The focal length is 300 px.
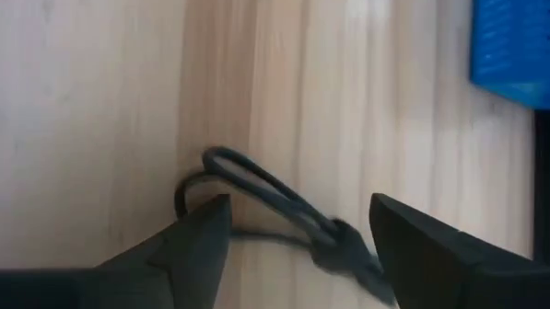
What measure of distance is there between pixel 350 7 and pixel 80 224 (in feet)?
0.47

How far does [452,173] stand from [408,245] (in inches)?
4.89

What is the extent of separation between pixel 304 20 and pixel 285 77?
0.092ft

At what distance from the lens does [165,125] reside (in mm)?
101

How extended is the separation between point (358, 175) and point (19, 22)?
0.445 feet

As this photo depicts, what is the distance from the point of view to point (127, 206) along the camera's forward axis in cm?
9.5

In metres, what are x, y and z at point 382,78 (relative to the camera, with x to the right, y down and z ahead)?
(0.055, -0.039, 0.153)

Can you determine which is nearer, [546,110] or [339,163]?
[339,163]

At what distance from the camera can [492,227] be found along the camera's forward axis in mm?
203

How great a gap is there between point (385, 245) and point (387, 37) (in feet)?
0.36

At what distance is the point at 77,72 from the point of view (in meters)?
0.09

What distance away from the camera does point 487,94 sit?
0.20 m

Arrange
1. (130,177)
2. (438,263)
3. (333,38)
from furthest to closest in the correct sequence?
(333,38)
(130,177)
(438,263)

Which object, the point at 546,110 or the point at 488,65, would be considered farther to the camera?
the point at 546,110

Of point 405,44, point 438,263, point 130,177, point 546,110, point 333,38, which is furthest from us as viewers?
point 546,110

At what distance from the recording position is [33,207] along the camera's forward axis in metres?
0.08

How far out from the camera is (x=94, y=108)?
0.09m

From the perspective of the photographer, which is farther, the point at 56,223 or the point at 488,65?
the point at 488,65

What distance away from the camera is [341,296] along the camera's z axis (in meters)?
0.14

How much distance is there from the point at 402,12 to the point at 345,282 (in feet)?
0.47

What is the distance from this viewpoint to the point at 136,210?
9.6 cm

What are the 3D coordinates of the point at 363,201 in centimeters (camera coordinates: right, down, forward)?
(4.3, 2.3, 14.5)

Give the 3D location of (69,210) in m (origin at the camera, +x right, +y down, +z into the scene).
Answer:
(-0.061, 0.017, 0.088)
